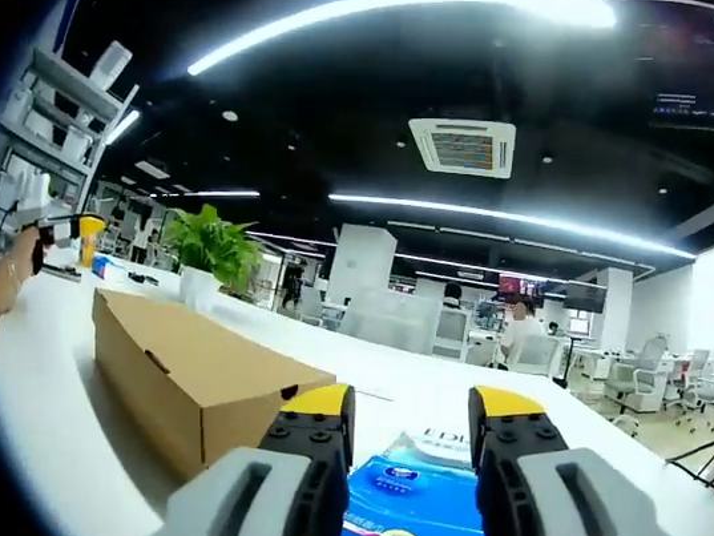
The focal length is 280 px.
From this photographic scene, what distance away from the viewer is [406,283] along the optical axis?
515.3 cm

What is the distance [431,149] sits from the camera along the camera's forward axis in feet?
8.215

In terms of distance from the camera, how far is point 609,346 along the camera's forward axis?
10.991 feet

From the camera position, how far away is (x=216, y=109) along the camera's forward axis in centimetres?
275.8

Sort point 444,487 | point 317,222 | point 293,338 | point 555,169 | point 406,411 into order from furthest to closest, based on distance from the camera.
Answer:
point 317,222 > point 555,169 > point 293,338 > point 406,411 > point 444,487

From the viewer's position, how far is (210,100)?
2.581 m

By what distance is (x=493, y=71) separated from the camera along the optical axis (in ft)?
4.912

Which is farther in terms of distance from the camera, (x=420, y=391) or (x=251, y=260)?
(x=251, y=260)

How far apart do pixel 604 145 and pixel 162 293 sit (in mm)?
3253

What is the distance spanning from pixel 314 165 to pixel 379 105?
1.629 m

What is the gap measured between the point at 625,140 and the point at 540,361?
2217 millimetres

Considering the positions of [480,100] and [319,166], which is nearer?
[480,100]

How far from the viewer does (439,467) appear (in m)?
0.163

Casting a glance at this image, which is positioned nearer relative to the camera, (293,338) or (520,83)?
(293,338)

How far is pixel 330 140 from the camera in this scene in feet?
9.983

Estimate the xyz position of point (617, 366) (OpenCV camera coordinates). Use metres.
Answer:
(2.793, 1.140, 1.918)

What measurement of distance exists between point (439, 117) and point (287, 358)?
250.4 centimetres

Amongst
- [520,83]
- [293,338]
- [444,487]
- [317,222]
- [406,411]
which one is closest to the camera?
[444,487]

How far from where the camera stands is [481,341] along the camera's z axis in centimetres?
265.2

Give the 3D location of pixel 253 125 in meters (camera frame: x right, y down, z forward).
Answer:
(-1.364, -1.743, 3.014)

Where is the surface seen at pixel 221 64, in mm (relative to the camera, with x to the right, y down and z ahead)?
(-1465, -1979, 2002)

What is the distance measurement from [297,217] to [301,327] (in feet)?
14.857

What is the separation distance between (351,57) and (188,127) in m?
2.793
